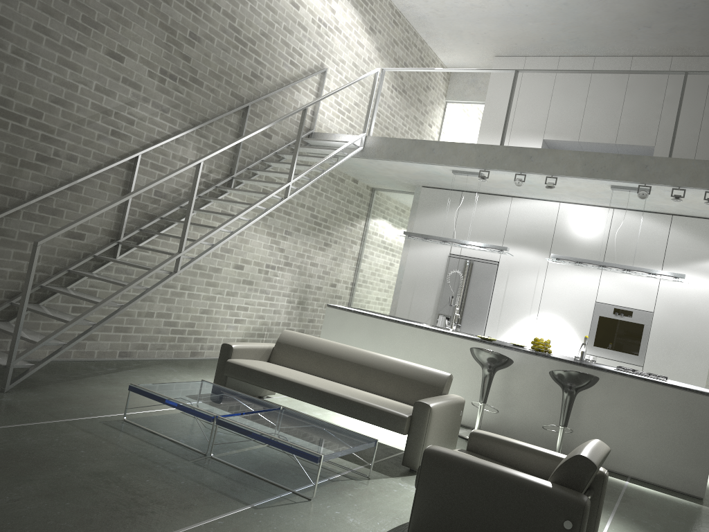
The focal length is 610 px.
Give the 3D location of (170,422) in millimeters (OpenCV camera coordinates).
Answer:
(-1380, 1172, 4610)

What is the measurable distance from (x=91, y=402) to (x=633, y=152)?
941cm

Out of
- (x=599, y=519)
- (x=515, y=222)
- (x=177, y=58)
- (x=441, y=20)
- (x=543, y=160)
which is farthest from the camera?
(x=441, y=20)

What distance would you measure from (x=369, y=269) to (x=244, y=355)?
16.5 ft

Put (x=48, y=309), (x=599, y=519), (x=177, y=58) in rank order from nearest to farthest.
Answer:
(x=599, y=519), (x=48, y=309), (x=177, y=58)

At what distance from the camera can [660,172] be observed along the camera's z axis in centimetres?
655

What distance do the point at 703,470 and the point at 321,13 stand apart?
7.15 meters

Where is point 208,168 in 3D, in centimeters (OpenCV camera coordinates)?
(-170, -113, 716)

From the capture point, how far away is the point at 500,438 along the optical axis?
385cm

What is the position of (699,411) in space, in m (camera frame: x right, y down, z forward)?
(3.24, 1.36, 5.77)

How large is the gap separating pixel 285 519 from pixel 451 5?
8.85 m

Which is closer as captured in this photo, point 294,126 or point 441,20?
point 294,126

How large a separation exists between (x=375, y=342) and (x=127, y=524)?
15.7 ft

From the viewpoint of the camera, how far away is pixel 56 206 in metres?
5.58

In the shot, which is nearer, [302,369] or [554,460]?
[554,460]

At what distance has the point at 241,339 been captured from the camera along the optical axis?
26.9ft

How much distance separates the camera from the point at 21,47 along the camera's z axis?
5075 millimetres

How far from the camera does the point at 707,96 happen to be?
9.69 m

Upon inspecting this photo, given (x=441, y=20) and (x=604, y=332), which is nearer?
(x=604, y=332)

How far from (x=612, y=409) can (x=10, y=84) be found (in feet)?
20.4

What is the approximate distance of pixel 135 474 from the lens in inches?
136

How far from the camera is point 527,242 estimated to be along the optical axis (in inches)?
340

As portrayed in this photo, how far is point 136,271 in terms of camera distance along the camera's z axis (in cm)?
650
